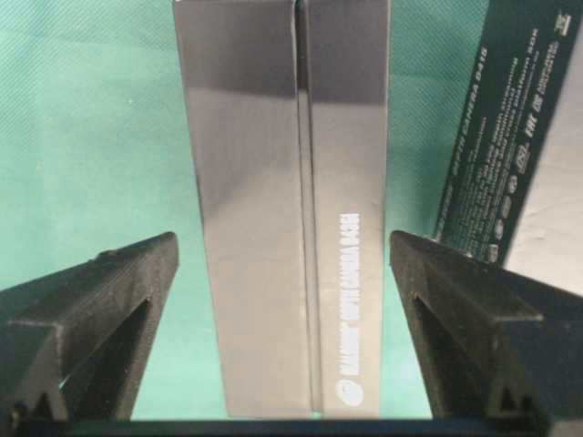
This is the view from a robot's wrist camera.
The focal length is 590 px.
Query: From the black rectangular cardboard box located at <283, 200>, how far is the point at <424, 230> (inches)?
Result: 4.7in
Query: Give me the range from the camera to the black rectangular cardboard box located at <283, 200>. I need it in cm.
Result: 16.6cm
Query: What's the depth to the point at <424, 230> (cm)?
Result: 26.8cm
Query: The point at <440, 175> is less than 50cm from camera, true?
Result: yes
